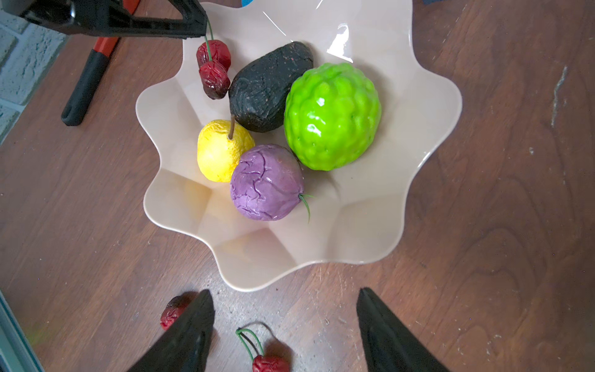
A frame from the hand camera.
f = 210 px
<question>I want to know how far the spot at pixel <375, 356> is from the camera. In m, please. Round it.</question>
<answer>0.08 m.</answer>
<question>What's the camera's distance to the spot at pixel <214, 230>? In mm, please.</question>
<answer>180 mm.</answer>
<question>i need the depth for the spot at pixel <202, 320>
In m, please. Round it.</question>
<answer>0.08 m.</answer>
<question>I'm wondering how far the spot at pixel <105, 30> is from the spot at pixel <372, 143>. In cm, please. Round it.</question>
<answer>20 cm.</answer>
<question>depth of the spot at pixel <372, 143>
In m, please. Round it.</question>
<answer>0.17 m.</answer>
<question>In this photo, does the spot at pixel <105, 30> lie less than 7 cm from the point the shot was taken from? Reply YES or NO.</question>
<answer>NO.</answer>
